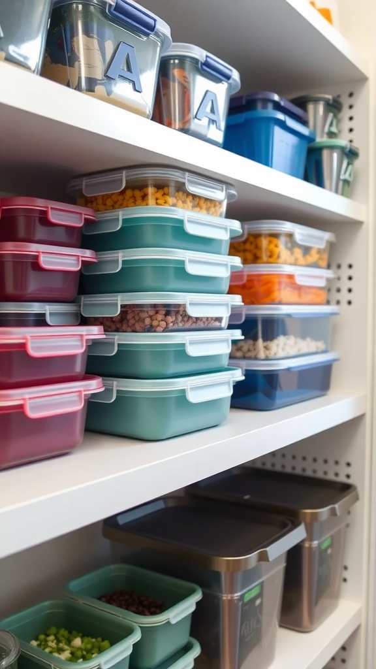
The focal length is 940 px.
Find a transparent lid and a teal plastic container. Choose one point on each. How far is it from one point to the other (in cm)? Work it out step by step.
Transparent lid: at (151, 173), depth: about 106.0 cm
Teal plastic container: at (159, 271), depth: about 107.2 cm
Difference across the image: about 11.0 cm
Depth difference = 107.2 - 106.0 = 1.2 cm
Total distance = sqrt(difference across the image^2 + depth difference^2) = sqrt(11.0^2 + 1.2^2) = 11.1 cm
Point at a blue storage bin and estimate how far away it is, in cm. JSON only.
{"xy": [282, 381], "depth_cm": 131.3}
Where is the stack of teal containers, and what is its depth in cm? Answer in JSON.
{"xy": [158, 300], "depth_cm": 106.1}
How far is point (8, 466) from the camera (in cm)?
92.6
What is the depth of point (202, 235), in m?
1.11
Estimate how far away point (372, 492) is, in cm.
149.9
